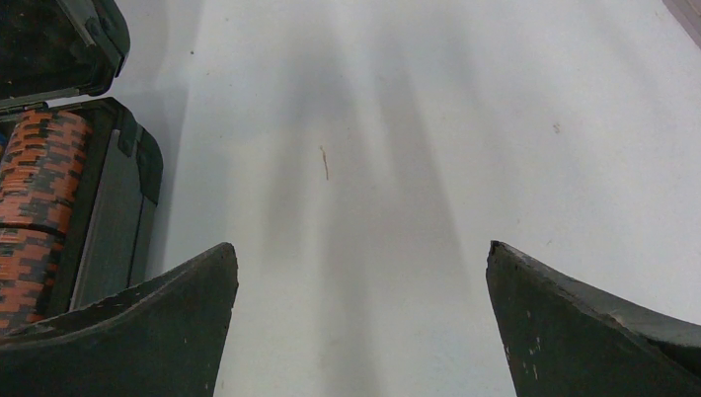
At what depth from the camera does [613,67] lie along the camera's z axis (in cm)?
26.7

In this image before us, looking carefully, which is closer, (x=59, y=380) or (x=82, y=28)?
(x=59, y=380)

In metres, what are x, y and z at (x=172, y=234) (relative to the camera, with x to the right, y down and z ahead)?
(-0.106, 0.021, 0.254)

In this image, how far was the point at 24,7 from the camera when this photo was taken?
0.714 ft

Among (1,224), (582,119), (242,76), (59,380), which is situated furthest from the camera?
(242,76)

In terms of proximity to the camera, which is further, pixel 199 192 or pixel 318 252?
pixel 199 192

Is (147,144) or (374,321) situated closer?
(374,321)

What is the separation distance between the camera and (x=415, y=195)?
24.3 centimetres

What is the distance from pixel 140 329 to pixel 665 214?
0.246 meters

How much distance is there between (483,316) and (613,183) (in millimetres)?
107

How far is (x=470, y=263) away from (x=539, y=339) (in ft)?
0.384

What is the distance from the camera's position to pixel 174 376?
99mm

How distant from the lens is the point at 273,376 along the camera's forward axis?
0.206 m

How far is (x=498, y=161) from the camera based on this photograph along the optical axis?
0.806 feet

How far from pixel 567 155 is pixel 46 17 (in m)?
0.290

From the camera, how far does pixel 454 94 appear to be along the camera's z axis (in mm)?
274

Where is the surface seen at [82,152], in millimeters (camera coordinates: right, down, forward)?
(-137, -23, 219)

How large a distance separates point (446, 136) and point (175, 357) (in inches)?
7.98

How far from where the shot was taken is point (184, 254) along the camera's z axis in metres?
0.246

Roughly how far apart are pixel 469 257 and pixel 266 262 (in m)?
0.110

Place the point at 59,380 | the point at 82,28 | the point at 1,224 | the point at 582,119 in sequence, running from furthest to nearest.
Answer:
the point at 582,119 > the point at 82,28 > the point at 1,224 > the point at 59,380

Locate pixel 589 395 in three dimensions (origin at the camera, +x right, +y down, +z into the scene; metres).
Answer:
(0.047, 0.038, 0.080)

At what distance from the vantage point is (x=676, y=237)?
210mm
